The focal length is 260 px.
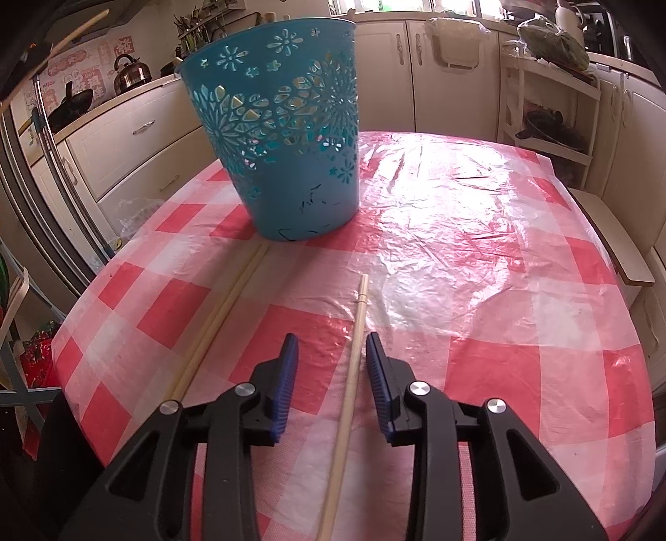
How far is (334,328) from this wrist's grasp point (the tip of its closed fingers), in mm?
16

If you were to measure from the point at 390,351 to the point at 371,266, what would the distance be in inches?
2.52

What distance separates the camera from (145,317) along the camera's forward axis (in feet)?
0.554

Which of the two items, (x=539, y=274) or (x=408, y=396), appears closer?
(x=408, y=396)

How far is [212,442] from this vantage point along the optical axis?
5.4 centimetres

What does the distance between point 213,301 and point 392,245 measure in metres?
0.137

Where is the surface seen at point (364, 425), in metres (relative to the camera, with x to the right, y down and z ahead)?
(0.014, 0.066, 0.102)

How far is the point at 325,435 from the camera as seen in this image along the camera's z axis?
101mm

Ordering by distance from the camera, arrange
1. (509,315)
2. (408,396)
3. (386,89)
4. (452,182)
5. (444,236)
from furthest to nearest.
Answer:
(386,89) → (452,182) → (444,236) → (509,315) → (408,396)

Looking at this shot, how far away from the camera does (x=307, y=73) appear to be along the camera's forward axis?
10.9 cm

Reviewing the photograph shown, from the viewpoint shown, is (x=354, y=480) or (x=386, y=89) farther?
(x=386, y=89)

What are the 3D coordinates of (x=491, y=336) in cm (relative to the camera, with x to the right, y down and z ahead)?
(8.7, 3.1, 11.8)

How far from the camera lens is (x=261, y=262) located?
0.192 m

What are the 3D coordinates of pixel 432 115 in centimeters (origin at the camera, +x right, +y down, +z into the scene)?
(41.5, -68.6, 85.5)

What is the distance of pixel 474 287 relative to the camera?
0.469 feet

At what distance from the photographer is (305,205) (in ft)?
0.582

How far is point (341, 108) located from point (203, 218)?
198 millimetres

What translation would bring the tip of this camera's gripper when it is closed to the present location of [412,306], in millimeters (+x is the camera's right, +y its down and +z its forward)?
(45, -20, 14)

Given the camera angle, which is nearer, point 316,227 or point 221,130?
point 221,130

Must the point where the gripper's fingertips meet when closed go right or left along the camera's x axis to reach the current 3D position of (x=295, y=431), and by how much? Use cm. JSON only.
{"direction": "left", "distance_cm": 1.9}

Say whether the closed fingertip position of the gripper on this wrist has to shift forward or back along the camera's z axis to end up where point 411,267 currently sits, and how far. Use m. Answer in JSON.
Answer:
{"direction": "forward", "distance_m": 0.035}

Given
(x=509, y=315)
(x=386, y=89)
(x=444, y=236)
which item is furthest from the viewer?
(x=386, y=89)

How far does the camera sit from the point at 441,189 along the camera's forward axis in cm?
22.5

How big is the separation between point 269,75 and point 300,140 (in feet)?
0.154

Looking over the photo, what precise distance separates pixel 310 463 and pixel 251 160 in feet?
0.566

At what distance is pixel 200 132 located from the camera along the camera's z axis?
113.5 centimetres

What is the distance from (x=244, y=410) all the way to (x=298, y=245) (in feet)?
0.472
